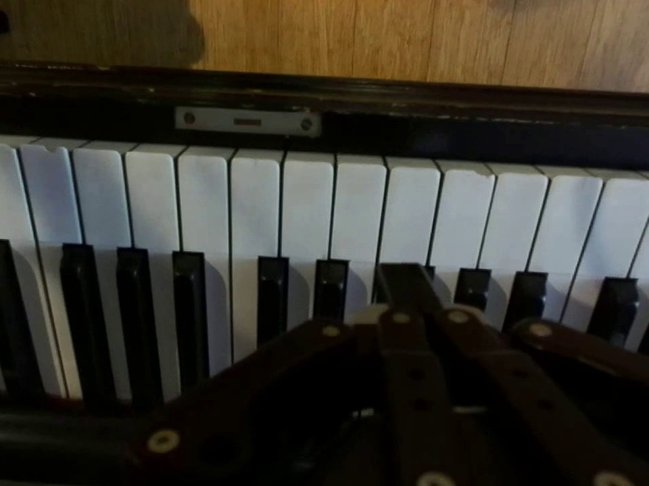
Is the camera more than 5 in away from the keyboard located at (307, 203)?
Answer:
Yes.
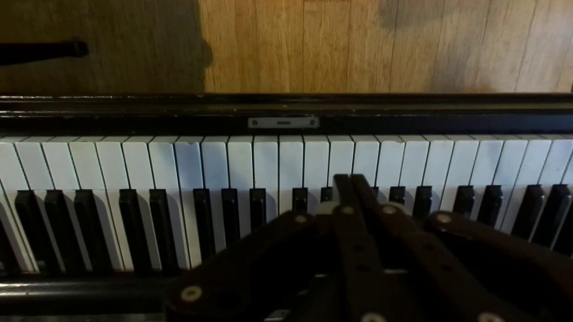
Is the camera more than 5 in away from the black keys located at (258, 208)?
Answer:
Yes.
